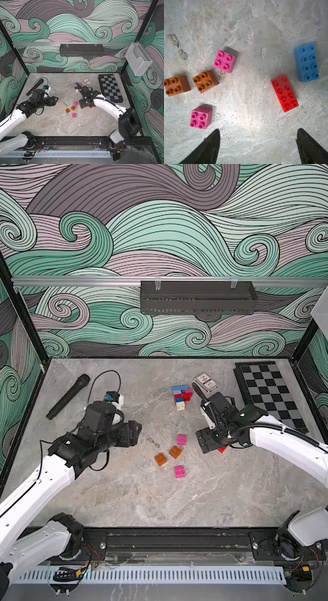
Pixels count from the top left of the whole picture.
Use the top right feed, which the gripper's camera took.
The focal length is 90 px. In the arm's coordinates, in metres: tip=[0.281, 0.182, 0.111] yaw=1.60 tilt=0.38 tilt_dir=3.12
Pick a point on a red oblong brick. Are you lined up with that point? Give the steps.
Red oblong brick: at (284, 92)
Where the gripper would land: (256, 102)
Error right in the image ~ 0.053 m
Error up in the image ~ 0.022 m
Image right, in the arm's axes = (cos(yaw), sin(yaw)) = (cos(1.60), sin(1.60)) = (-0.029, 1.000)
Image up, in the arm's axes = (-sin(yaw), cos(yaw)) = (-1.000, -0.029)
Move = error right * image right + error up * image up = 0.053 * (-0.029, 1.000) + 0.022 * (-1.000, -0.029) = (-0.024, 0.052) m
Goal = tip + move = (0.281, 0.182) + (-0.024, 0.052) = (0.257, 0.234) m
Distance to move = sqrt((-0.024)**2 + 0.052**2) = 0.057 m
Lined up (within 0.02 m)? 0.057 >= 0.02, so no
